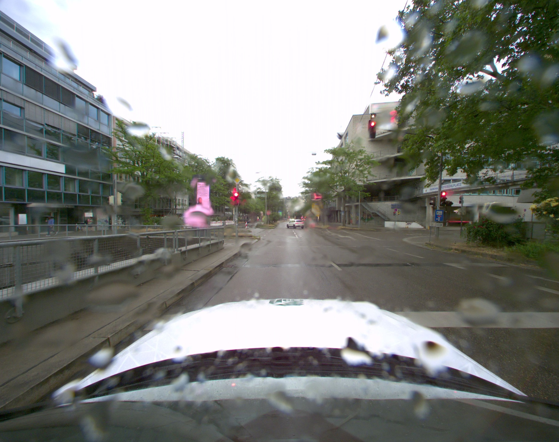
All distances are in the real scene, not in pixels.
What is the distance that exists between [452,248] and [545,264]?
370cm

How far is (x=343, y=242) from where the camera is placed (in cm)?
1434

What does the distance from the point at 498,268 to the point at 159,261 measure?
9.88 meters

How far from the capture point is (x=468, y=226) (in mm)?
10534

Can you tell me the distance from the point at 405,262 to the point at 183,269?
7.29 meters

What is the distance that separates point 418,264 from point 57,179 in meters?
34.9

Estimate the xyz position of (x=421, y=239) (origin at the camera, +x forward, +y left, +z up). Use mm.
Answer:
(16076, -10612, -1496)

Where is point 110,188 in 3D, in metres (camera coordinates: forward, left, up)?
(28.21, 23.38, 4.20)

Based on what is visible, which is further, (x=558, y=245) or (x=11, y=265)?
(x=558, y=245)

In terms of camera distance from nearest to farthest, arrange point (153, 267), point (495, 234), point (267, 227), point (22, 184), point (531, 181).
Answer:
point (153, 267)
point (495, 234)
point (531, 181)
point (22, 184)
point (267, 227)

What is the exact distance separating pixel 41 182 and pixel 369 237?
37.1m

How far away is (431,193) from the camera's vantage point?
1122 inches

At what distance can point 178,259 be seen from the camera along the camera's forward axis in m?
6.09

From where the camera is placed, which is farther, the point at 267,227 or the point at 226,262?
the point at 267,227

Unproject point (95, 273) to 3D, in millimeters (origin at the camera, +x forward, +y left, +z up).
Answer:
(3451, 3104, -881)

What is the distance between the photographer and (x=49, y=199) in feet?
69.0

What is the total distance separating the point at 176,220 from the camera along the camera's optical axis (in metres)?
34.8

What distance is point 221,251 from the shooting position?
30.3ft

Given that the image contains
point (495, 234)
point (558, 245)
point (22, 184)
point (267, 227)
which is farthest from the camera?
point (267, 227)

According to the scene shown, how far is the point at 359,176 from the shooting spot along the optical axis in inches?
1515

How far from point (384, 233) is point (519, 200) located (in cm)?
1238

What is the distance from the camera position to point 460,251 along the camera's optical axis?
9.69 metres

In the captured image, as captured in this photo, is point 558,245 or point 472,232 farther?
point 472,232
